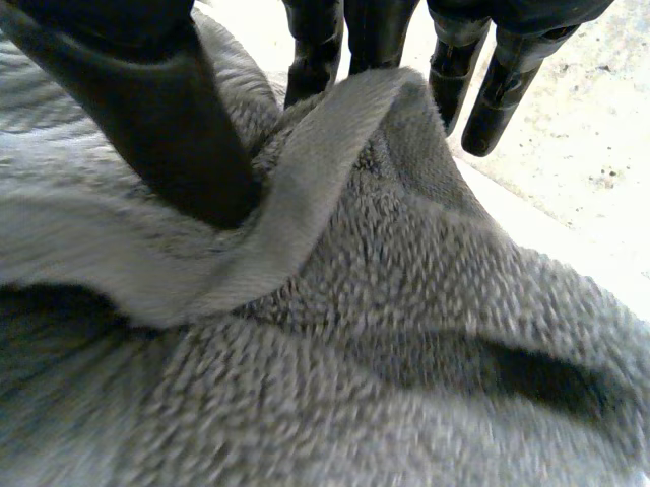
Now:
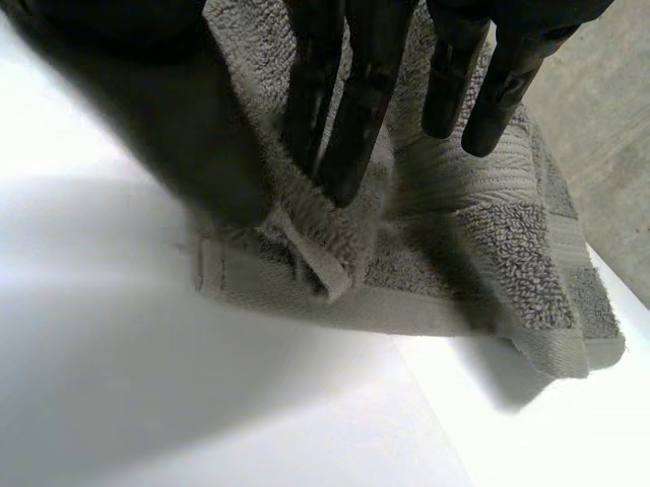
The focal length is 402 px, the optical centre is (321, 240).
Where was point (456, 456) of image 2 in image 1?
out of view
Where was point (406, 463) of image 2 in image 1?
out of view
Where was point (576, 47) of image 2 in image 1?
out of view
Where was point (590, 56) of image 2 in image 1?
out of view
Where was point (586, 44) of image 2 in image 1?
out of view
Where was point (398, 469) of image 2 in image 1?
out of view
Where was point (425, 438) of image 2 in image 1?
out of view
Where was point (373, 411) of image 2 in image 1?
out of view
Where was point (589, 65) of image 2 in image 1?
out of view
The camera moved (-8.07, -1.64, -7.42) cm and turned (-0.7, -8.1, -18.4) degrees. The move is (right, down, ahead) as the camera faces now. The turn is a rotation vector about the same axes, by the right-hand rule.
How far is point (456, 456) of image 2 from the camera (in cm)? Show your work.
In image 1: out of view, so can't triangulate
Depth by eye ~ 22.6 cm
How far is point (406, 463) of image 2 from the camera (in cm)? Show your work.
In image 1: out of view, so can't triangulate
Depth by eye ~ 20.8 cm
